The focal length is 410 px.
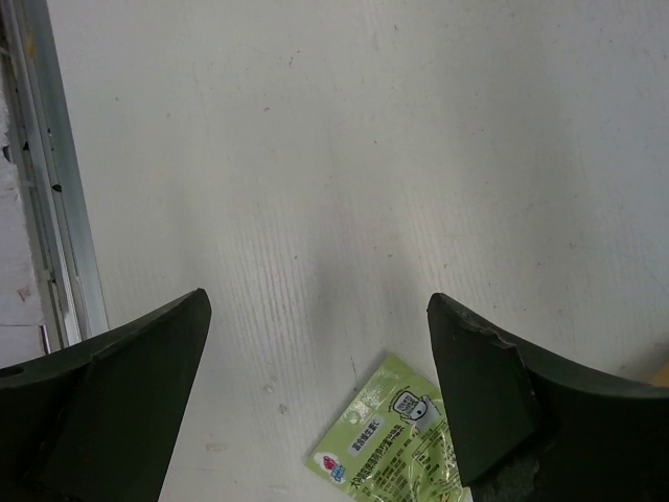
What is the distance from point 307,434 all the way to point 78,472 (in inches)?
7.73

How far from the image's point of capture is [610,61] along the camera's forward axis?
0.237 meters

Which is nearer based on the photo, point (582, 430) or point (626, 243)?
point (582, 430)

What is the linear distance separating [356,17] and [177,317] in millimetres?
221

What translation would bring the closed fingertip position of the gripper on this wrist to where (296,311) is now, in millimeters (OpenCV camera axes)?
(-18, 17, 107)

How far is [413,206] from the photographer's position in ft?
0.819

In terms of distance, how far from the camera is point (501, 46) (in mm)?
244

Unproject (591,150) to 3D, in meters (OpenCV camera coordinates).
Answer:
(0.151, -0.063, 0.239)

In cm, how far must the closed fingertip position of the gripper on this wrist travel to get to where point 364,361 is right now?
11.6

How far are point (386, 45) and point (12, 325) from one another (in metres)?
0.307

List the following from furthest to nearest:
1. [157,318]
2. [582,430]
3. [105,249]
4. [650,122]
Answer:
[105,249], [650,122], [157,318], [582,430]

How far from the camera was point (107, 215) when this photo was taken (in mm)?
270

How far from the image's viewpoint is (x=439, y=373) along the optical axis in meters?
0.138

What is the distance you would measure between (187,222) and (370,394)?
15.9 centimetres

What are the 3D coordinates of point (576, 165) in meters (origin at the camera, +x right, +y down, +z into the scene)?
(0.143, -0.054, 0.239)

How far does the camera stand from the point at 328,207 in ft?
0.836

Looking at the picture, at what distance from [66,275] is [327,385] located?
0.635ft

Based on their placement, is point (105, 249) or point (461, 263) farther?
point (105, 249)

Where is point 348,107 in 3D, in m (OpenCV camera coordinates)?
(0.009, -0.093, 0.254)

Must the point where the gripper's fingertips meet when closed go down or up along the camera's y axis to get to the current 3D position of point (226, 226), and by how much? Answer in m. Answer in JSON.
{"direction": "up", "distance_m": 0.036}

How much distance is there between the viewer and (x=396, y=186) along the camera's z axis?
25.1 centimetres

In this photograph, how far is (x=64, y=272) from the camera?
279 millimetres

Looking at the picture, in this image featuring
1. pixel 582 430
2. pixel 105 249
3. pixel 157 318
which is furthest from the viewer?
pixel 105 249

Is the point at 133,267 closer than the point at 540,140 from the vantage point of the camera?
No

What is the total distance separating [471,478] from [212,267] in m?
0.201

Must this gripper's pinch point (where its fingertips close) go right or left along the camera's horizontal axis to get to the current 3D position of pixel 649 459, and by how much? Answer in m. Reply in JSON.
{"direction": "right", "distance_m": 0.045}

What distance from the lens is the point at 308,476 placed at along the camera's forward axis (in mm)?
256
